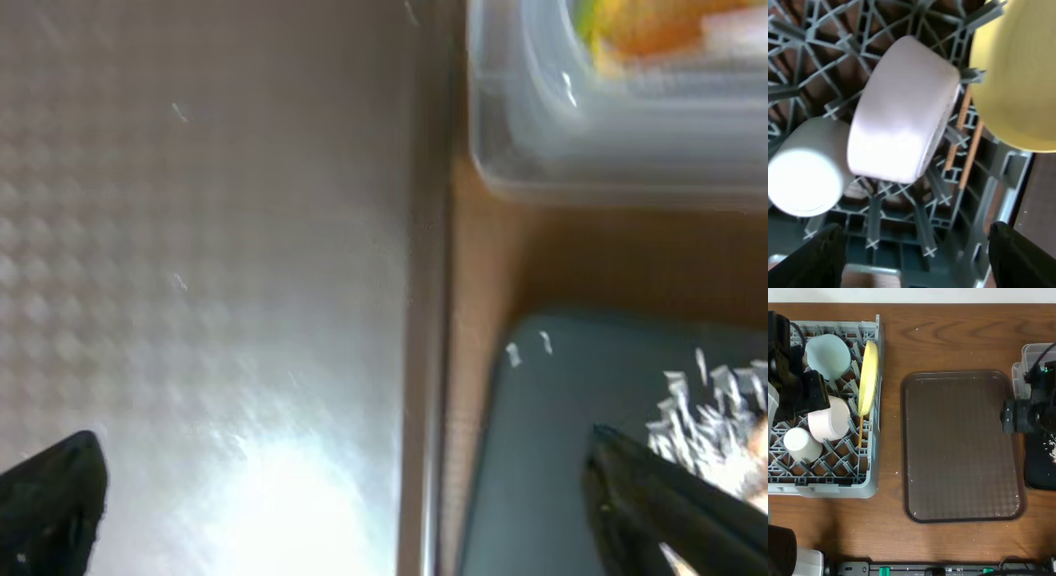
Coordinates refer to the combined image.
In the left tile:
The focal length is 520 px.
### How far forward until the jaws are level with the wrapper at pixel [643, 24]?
12 cm ahead.

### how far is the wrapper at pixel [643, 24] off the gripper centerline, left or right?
It's 10 cm to the right.

